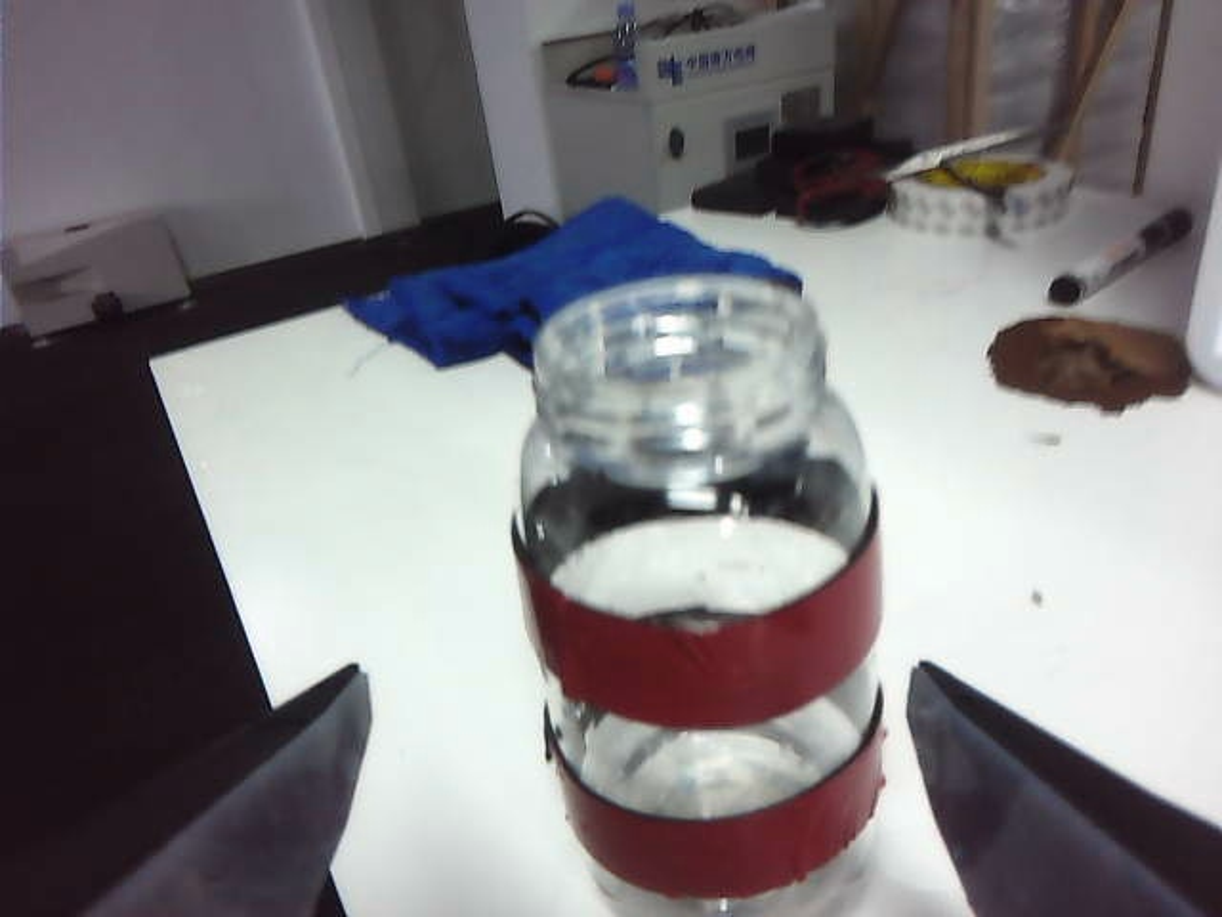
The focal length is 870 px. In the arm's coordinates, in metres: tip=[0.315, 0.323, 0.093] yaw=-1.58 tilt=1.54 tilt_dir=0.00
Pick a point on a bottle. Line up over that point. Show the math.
Bottle: pixel (699, 631)
Where the gripper would land: below the picture
Offset right in the picture ≈ 0.019 m
Offset up in the picture ≈ 0.033 m
Picture right, in the arm's axes = (cos(yaw), sin(yaw)) = (cos(-1.58), sin(-1.58)) = (-0.009, -1.000)
Picture up, in the arm's axes = (-sin(yaw), cos(yaw)) = (1.000, -0.009)
Move = offset right × picture right + offset up × picture up = 0.019 × (-0.009, -1.000) + 0.033 × (1.000, -0.009) = (0.033, -0.019) m
Goal = tip + move = (0.315, 0.323) + (0.033, -0.019) = (0.348, 0.304) m
Distance to move = √(0.033² + (-0.019)²) = 0.038 m
Lined up before moving (within 0.02 m)? 0.038 ≥ 0.02, so no
